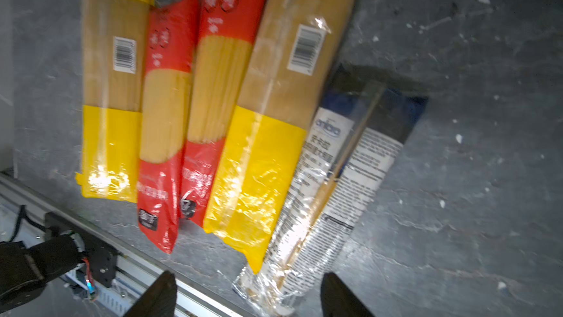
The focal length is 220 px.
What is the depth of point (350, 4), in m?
0.195
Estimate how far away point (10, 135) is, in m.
0.521
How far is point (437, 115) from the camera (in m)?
0.194
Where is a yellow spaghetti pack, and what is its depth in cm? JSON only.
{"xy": [309, 6], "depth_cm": 19.6}
